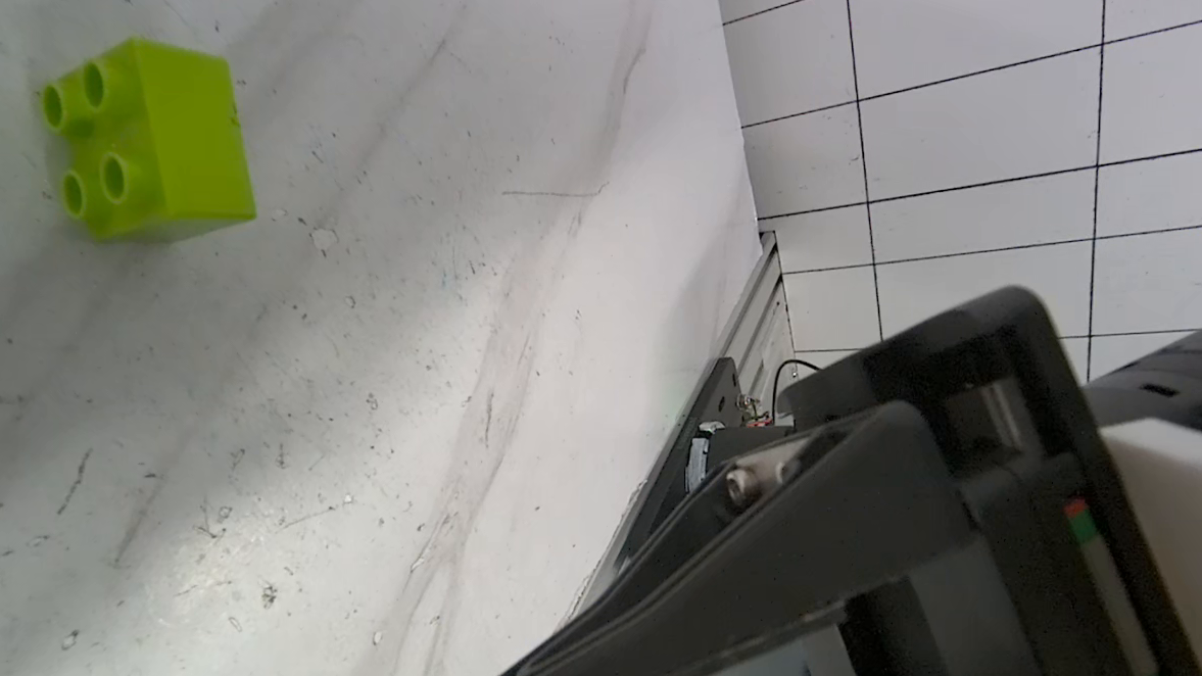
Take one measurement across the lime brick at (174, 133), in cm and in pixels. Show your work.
Physical size: about 3.6 cm
Endpoints: (68, 156), (239, 119)
Apparent size = sqrt((239 - 68)^2 + (156 - 119)^2) = 175 px
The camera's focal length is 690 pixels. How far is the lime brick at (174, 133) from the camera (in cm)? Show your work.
Distance from the camera = focal length * physical size / apparent size = 690 * 3.6 / 175 = 14.2 cm
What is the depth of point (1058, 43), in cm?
50.6
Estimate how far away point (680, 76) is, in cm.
46.7
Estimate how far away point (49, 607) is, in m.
0.14
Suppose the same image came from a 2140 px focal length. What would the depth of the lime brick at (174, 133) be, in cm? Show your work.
Distance from the camera = focal length * physical size / apparent size = 2140 * 3.6 / 175 = 44.0 cm
